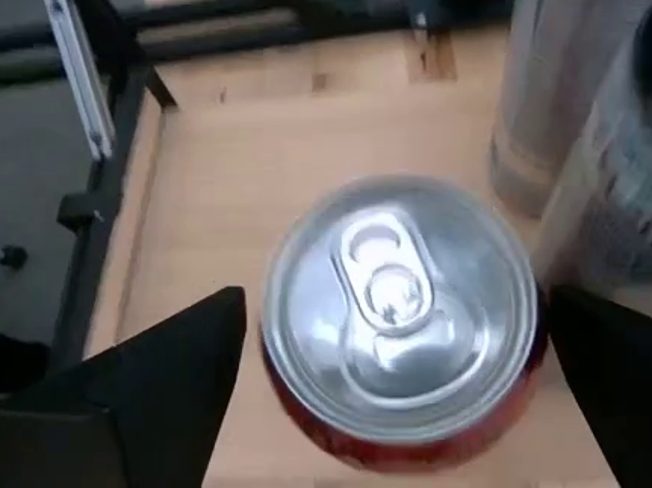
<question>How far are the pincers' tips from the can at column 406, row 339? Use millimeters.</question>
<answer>Roughly 25 millimeters.</answer>
